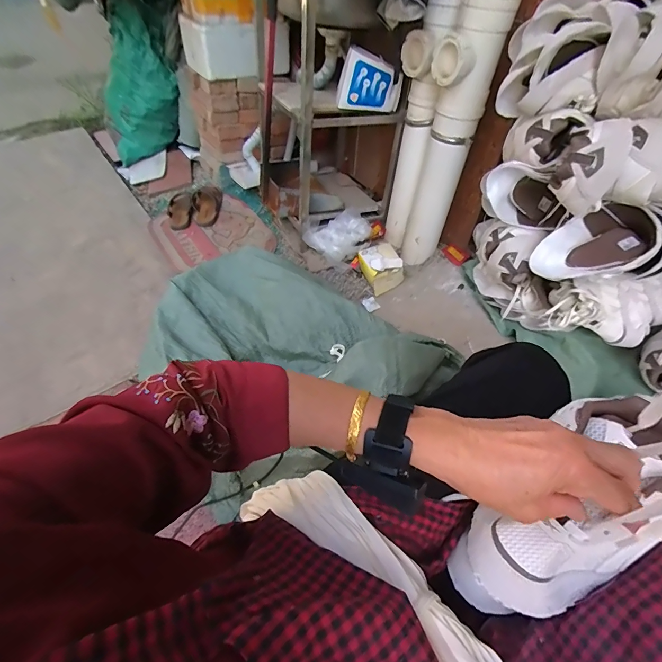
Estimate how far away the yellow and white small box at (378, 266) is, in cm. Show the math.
Endpoints: (371, 245), (393, 288)
True size: about 15.4 cm
Size in pixels = sqrt((393 - 371)^2 + (288 - 245)^2) = 48 px
Focal length: about 360 px
Distance from the camera = focal length * true size / size in pixels = 360 * 15.4 / 48 = 115.5 cm
